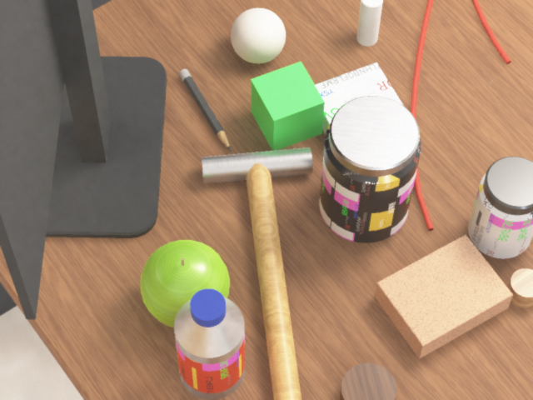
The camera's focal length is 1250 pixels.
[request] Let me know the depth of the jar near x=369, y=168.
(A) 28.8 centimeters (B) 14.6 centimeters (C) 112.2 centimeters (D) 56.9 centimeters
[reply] C
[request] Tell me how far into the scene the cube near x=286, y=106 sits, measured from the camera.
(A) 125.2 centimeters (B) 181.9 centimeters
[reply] A
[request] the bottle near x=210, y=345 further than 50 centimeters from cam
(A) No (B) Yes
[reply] B
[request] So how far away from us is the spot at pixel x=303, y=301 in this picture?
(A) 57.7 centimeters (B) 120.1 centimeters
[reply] B
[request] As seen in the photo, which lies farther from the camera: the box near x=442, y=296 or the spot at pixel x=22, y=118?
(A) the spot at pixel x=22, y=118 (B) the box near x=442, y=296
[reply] B
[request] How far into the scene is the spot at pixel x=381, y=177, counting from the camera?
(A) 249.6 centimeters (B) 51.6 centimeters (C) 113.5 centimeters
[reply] C
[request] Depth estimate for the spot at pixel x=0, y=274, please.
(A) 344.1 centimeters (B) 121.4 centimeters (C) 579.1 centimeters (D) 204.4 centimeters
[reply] B
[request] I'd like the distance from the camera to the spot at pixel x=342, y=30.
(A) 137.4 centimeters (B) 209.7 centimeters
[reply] A
